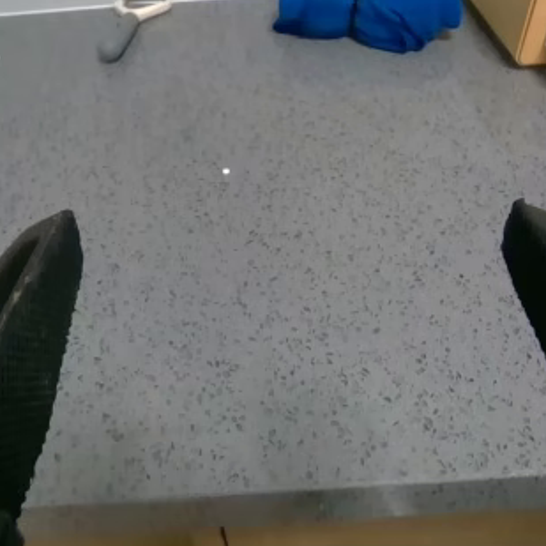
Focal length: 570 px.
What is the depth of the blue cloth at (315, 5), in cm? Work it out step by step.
Actual size ≈ 6.9 cm
Edge pixels: (279, 0), (351, 10)
Size in the image = sqrt((351 - 279)^2 + (10 - 0)^2) = 73 px
Distance = focal length * actual size / size in the image = 570 * 6.9 / 73 = 53.9 cm
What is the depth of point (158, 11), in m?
0.622
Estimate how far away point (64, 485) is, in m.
0.264
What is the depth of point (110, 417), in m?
0.288
